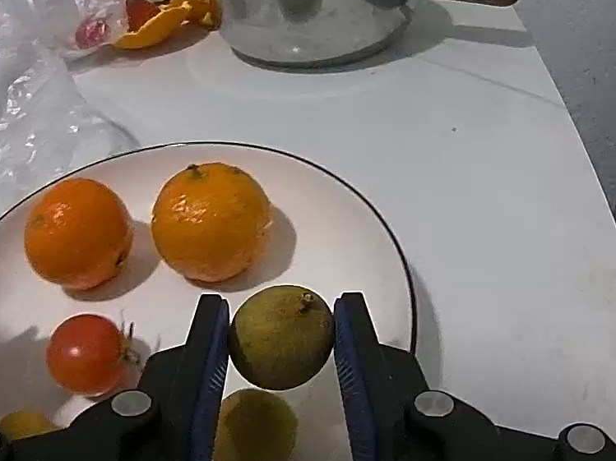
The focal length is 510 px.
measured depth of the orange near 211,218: 16.9 centimeters.
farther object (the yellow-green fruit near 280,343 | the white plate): The white plate.
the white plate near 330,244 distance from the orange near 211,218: 4.5 centimeters.
